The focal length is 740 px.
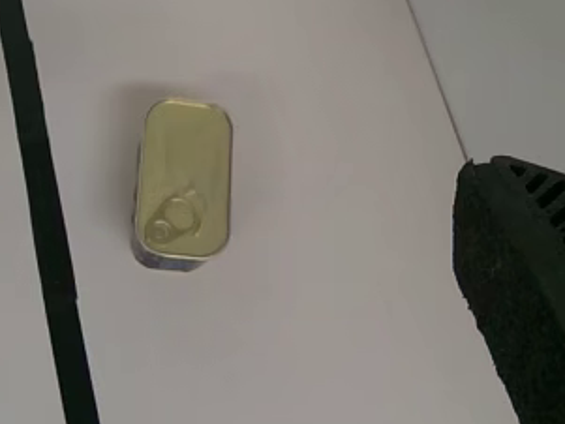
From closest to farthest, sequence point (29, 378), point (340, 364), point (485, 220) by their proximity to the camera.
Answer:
point (485, 220) → point (29, 378) → point (340, 364)

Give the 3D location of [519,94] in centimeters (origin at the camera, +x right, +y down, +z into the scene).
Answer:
(16.5, -8.2, 51.5)

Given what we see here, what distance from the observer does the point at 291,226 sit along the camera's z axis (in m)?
0.509

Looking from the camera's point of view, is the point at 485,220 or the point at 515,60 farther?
the point at 515,60

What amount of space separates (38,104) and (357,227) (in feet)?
0.765

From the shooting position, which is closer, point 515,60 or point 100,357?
point 100,357

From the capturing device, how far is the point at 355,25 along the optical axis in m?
0.579

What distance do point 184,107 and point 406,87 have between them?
20.0cm

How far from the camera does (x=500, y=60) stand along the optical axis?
1.718 ft

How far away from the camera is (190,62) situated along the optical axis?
0.522m

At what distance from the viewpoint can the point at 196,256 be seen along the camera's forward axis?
1.421 feet

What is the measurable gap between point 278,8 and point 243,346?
0.843 feet

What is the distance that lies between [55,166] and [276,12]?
0.209 metres

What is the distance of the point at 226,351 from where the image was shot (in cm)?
46.9

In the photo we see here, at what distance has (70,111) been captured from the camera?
48.3 centimetres

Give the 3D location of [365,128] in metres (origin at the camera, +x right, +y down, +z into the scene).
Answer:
(0.061, -0.063, 0.552)

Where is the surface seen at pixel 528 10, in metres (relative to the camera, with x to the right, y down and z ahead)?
(0.166, -0.136, 0.490)

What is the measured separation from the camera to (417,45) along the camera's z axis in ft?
1.940

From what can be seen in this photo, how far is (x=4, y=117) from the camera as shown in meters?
0.467

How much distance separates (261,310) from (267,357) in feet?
0.096

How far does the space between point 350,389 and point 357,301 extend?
0.188ft

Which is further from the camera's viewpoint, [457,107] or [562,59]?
[457,107]

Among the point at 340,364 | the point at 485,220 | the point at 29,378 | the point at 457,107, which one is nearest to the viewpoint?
the point at 485,220
